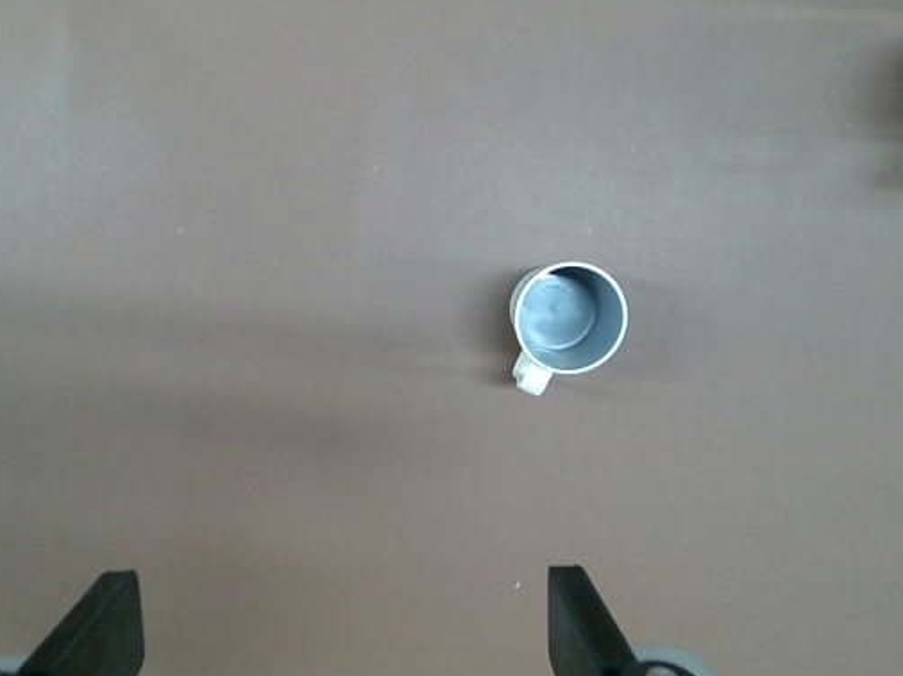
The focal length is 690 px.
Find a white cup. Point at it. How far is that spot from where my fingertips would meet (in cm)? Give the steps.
Where the fingertips would meet: pixel (346, 578), depth ≈ 16.4 cm
White cup: pixel (569, 306), depth ≈ 58.6 cm
Ahead = object depth − fingertip depth = 58.6 − 16.4 = 42.2 cm
Right of the fingertips ≈ 16.1 cm
Down from the fingertips ≈ -7.7 cm
Straight-line distance = √(ahead² + right² + down²) = √(42.2² + 16.1² + (-7.7)²) = 45.8 cm
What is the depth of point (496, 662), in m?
0.638
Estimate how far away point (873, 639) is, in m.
0.598
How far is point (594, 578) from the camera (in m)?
0.620
